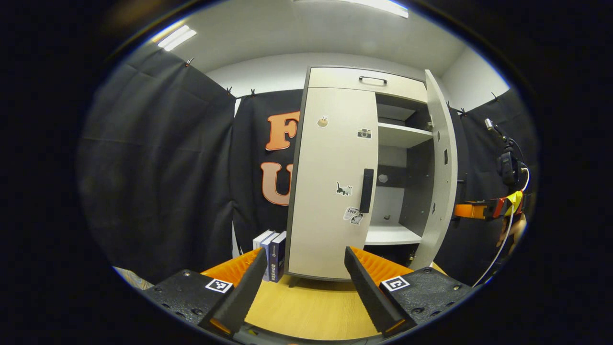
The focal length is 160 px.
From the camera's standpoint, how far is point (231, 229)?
1.013 metres

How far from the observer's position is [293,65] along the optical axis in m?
1.073

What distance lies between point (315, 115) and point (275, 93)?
2.708 ft

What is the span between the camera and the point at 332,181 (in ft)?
1.523

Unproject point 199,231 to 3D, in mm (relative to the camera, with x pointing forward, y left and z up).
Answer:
(767, 693, -416)

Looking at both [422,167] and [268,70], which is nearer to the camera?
[422,167]

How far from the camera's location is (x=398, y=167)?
0.680 meters

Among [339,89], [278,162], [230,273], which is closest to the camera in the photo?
[230,273]

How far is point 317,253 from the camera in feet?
1.529

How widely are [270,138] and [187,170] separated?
2.007 feet

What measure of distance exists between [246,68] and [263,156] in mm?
1193

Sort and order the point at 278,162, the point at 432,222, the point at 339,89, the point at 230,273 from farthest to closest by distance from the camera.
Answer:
the point at 278,162
the point at 339,89
the point at 432,222
the point at 230,273

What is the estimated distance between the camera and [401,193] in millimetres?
684

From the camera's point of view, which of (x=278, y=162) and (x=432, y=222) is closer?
(x=432, y=222)

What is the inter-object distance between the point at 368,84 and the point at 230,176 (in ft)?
3.541

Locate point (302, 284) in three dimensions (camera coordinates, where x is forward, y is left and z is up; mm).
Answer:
(524, 12, -556)

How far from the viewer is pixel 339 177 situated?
460 millimetres

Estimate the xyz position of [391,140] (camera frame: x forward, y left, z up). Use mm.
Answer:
(576, -373, 173)

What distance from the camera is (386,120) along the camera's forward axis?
665 millimetres

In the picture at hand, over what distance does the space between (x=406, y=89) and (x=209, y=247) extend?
152.0 centimetres

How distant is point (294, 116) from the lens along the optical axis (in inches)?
38.78

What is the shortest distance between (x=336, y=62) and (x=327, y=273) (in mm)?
1716
